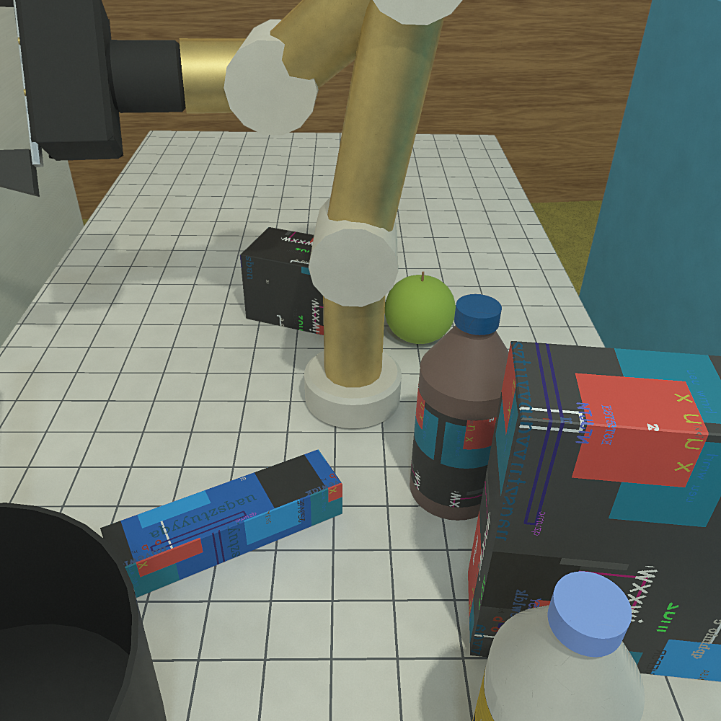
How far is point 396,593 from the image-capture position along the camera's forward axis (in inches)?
18.57

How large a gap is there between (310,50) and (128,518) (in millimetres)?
348

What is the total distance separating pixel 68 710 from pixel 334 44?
1.477ft

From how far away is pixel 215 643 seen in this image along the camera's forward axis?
439 millimetres

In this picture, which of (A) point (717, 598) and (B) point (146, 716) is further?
(A) point (717, 598)

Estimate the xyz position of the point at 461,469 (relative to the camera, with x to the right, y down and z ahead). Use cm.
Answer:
(7.3, 7.8, 49.0)

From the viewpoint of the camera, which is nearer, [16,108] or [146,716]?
[146,716]

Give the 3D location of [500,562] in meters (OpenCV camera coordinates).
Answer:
(0.077, 0.112, 0.376)

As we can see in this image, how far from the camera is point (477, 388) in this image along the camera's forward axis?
451mm

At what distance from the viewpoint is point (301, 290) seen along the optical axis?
69.4cm

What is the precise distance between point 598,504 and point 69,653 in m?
0.334

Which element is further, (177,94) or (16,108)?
(16,108)

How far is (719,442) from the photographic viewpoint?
1.016 feet

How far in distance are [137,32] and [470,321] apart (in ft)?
8.812

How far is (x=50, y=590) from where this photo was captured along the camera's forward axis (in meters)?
0.422

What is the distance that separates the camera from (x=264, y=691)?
1.361ft

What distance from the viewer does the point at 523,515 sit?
0.352 m
